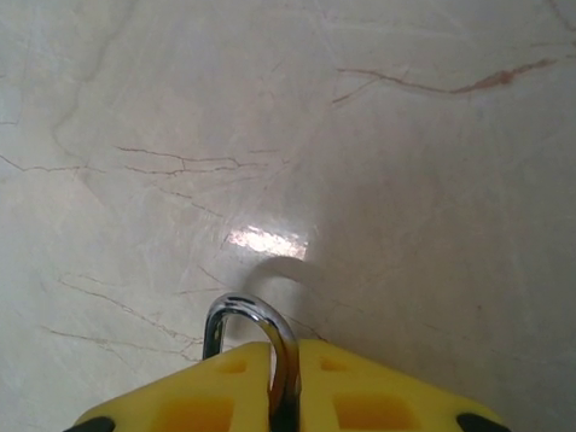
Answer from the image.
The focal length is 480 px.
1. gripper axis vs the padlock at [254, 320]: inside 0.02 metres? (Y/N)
Y.
